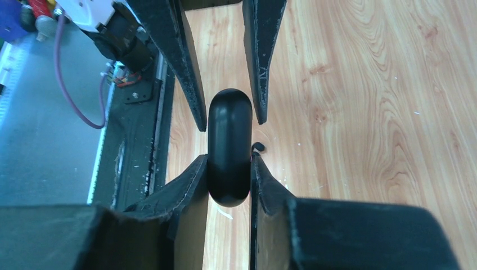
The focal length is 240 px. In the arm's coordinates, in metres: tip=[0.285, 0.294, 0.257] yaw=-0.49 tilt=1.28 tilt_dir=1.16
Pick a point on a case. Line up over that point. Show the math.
Case: at (229, 146)
Going straight down, the gripper lands at: (226, 162)
Error right in the picture ~ 0.009 m
Error up in the picture ~ 0.002 m
Picture right, in the arm's axes = (cos(yaw), sin(yaw)) = (cos(-0.49), sin(-0.49)) = (0.882, -0.471)
Picture up, in the arm's axes = (-sin(yaw), cos(yaw)) = (0.471, 0.882)
Move = error right * picture right + error up * picture up = 0.009 * (0.882, -0.471) + 0.002 * (0.471, 0.882) = (0.009, -0.002) m
Goal = tip + move = (0.285, 0.294) + (0.009, -0.002) = (0.294, 0.292) m
Length of the move = sqrt(0.009**2 + (-0.002)**2) = 0.009 m
Lined up to begin with (within 0.02 m)? 0.009 < 0.02, so yes
